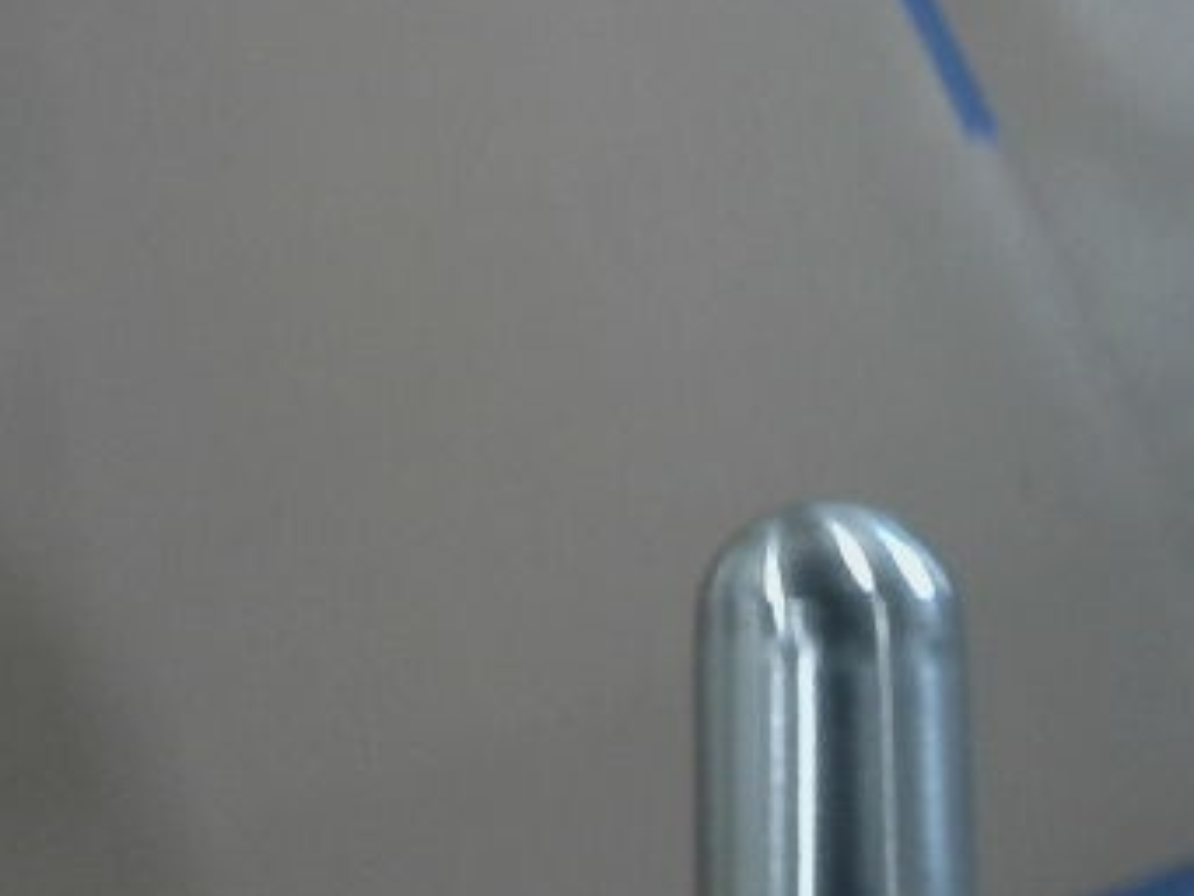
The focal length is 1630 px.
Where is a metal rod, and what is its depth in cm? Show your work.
Pixel: (838, 827)
Edge pixels: (702, 805), (968, 805)
Apparent span = 968 − 702 = 266 px
Physical span ≈ 2.2 cm
Distance = focal length × physical span / apparent span = 1630 × 2.2 / 266 = 13.5 cm
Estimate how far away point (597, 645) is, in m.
0.414
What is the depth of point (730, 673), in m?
0.135
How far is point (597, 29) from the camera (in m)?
0.514
